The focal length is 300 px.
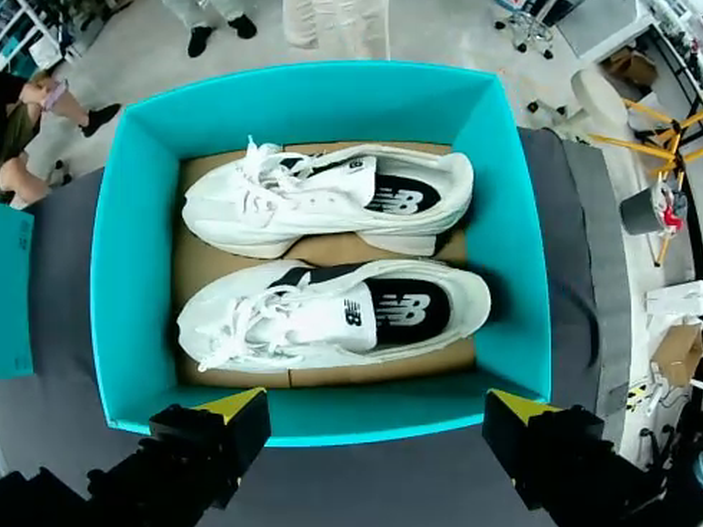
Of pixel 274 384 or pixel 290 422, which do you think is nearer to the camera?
pixel 290 422

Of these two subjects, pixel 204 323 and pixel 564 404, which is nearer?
pixel 204 323

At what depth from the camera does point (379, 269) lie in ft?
0.78

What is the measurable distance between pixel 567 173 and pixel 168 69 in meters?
1.77

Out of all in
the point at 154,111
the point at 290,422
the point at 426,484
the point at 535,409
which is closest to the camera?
the point at 535,409

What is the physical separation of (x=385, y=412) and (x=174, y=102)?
13.28 inches

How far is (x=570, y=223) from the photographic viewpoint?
1.150ft

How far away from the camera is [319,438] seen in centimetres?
17.5

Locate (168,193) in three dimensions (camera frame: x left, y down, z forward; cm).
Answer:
(22.5, -8.9, 31.4)

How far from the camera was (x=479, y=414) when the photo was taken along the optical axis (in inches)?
7.05

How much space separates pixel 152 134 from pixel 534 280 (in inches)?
15.94

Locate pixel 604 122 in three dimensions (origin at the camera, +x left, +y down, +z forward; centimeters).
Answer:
(-108.7, -65.8, 86.9)

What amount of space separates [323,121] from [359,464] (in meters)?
0.39

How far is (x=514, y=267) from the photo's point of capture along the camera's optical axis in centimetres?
23.6

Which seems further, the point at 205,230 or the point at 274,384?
the point at 274,384

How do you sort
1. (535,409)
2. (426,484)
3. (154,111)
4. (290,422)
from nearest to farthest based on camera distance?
(535,409)
(290,422)
(154,111)
(426,484)

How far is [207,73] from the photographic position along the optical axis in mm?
1122

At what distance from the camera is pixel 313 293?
23.1 centimetres

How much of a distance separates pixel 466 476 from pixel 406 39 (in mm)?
1792

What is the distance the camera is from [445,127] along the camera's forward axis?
0.31 metres

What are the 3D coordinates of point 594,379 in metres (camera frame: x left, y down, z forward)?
(-0.362, 0.170, 0.317)

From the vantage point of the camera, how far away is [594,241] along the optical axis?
13.72 inches

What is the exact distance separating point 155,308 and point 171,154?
18.7cm
